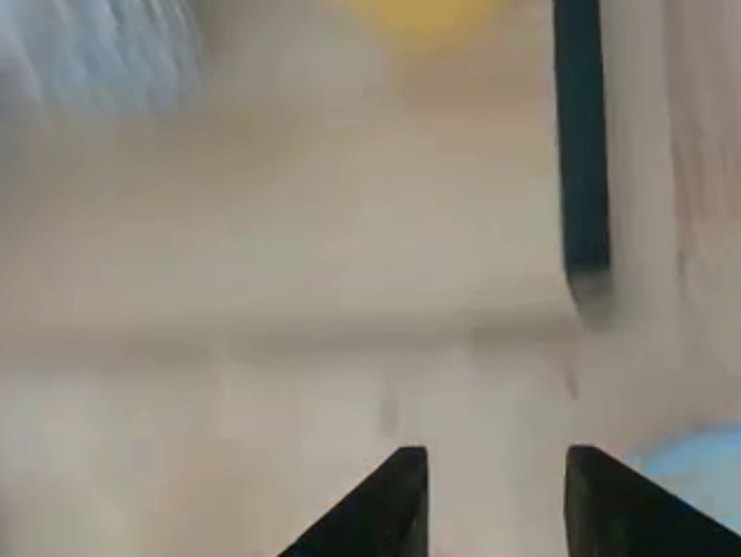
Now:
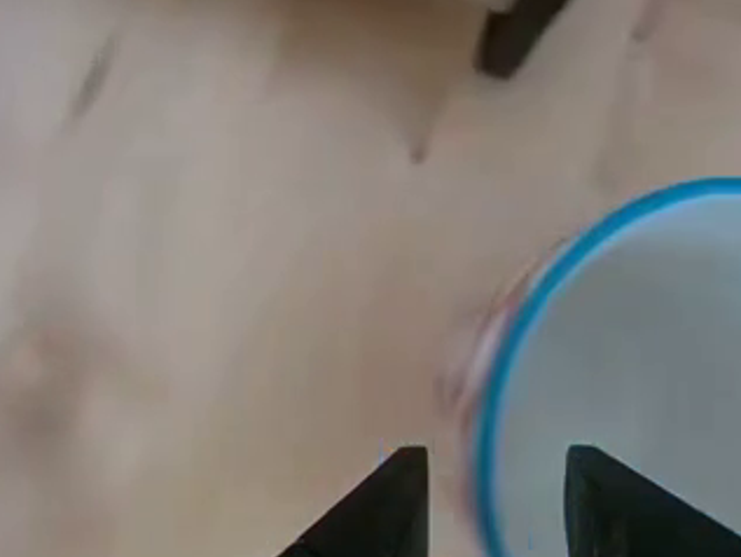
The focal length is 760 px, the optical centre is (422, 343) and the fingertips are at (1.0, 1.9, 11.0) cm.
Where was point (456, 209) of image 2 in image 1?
[608, 416]
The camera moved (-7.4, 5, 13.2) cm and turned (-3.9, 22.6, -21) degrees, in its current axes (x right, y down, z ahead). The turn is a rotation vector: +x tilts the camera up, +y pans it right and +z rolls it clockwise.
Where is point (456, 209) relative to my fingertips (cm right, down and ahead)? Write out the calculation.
In image 1: (608, 416)
Lens distortion: small
Without the rotation = (608, 416) rotated by (3.9, -22.6, 21) degrees = (282, 370)
Disparity in x = 282 - 456 = -174 px
Pixels from centre = 282 - 422 = -140 px
Depth = (focal length * move right - pixels from centre * move ahead) / disparity = (760 * (-7.4) - (-140) * 13.2) / (-174) = (-5624 - (-1848)) / (-174) = -3776 / (-174) = 21.7 cm
Right of the camera = (x - centre x) * depth / focal length = (456 - 422) * 21.7 / 760 = 1.0 cm
Down from the camera = (y - centre y) * depth / focal length = (209 - 343) * 21.7 / 760 = -3.8 cm
Offset = (right, down, depth) - fingertips = (1.0, -3.8, 21.7) - (1.0, 1.9, 11.0) = (0.0, -5.7, 10.7) cm
Would the fingertips close on that exact spot? no
